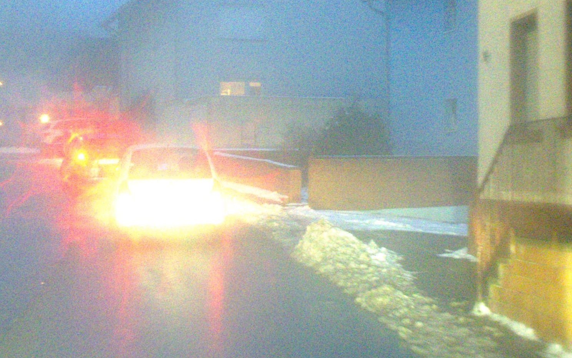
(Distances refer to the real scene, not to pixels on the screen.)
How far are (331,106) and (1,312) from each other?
29965 mm

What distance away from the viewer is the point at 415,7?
4012 cm

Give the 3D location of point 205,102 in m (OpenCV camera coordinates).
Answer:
(-2.56, -2.42, 41.86)

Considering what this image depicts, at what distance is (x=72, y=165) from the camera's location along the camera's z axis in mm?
30935

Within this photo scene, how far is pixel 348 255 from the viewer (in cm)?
1559

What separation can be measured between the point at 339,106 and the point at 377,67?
927 cm

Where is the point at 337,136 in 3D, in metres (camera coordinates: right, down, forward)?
(1.30, -1.05, 33.04)

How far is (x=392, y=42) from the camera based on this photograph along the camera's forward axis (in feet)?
165

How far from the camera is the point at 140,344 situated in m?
9.79

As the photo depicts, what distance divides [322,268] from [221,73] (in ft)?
110

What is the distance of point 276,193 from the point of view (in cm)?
3001

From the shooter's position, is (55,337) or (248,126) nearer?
(55,337)

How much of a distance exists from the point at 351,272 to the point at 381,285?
5.03 feet

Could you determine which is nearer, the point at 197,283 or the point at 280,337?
the point at 280,337

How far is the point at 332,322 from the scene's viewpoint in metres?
11.0

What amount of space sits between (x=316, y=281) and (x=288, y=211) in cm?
1096

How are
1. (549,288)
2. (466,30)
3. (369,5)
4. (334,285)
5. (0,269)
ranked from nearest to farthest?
(549,288) < (334,285) < (0,269) < (466,30) < (369,5)

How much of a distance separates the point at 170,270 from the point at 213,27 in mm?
31401

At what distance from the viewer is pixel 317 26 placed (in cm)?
4952

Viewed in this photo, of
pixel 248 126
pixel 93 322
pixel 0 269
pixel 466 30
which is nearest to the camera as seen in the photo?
pixel 93 322

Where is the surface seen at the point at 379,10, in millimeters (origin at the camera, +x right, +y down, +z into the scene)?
(3558, -6367, 50061)

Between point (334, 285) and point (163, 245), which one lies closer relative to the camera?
point (334, 285)

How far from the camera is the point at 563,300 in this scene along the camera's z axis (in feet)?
31.3
